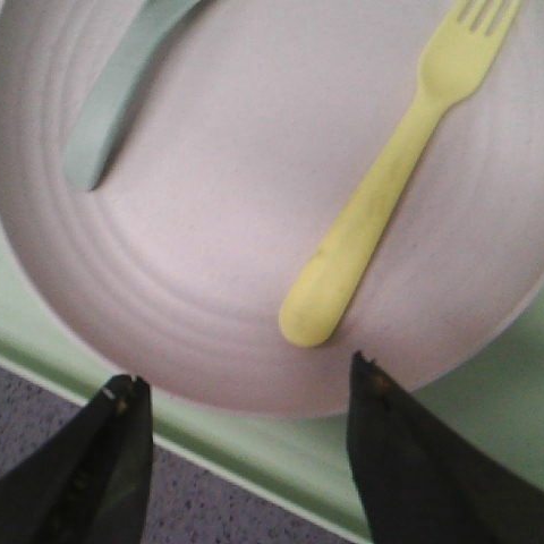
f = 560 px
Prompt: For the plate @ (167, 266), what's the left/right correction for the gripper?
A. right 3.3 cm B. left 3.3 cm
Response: B

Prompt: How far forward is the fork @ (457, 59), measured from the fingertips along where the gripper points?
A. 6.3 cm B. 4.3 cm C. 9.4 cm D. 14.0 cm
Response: D

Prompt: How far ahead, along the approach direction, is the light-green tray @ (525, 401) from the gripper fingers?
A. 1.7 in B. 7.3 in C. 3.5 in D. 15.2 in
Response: C

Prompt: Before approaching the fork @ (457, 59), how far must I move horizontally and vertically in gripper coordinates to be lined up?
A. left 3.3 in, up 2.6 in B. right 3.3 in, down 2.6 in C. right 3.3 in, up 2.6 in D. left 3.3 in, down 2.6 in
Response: C

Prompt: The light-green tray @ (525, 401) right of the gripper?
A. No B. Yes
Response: B

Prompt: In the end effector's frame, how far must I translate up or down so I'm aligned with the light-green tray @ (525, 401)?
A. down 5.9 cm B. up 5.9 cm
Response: A

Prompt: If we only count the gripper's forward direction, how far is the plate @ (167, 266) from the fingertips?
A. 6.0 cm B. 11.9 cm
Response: B

